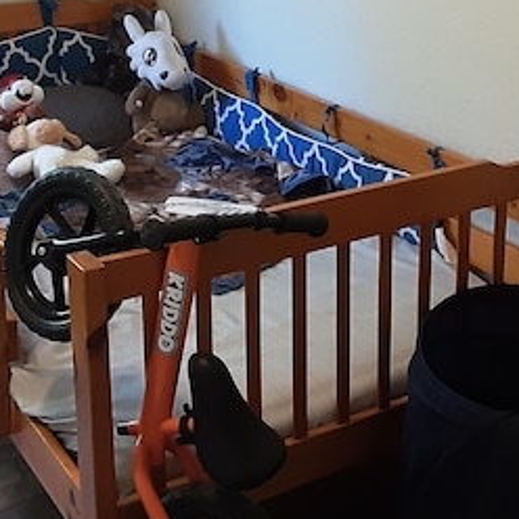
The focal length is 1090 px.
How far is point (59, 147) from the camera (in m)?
2.67
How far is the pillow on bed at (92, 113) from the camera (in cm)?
296.3
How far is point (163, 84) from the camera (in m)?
2.99
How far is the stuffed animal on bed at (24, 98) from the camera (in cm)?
285.9
